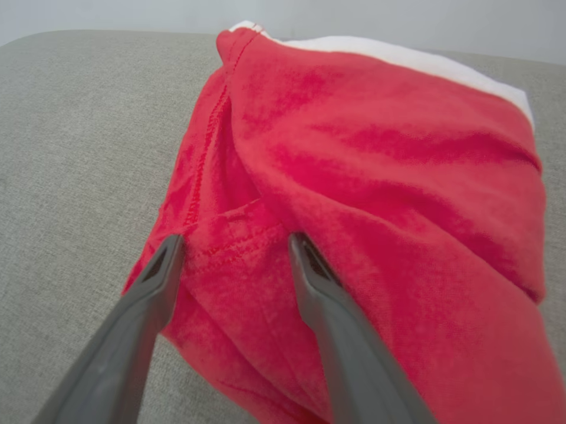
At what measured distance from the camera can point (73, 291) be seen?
0.140 metres

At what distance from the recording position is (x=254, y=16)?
46.1 cm

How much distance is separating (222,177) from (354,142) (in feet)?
0.186

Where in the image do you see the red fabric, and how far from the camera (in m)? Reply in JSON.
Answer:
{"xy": [369, 176], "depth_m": 0.110}

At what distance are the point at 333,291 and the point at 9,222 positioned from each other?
8.43 inches

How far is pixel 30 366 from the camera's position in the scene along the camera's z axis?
12.2 centimetres

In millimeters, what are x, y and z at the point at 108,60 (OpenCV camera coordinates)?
(-177, -155, 280)

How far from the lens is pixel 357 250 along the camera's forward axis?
3.83 inches

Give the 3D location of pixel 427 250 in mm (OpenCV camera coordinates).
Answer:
(44, 12, 95)

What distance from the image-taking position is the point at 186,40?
292mm

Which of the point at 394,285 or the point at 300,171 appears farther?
the point at 300,171

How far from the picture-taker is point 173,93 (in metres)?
0.230

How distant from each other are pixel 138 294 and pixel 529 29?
1.587 feet

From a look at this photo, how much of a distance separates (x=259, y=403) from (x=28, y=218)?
18.5cm

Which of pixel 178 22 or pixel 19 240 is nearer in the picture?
pixel 19 240

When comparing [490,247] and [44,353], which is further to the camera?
[44,353]

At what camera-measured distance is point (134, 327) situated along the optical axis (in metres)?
0.064

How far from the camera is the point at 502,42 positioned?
376mm
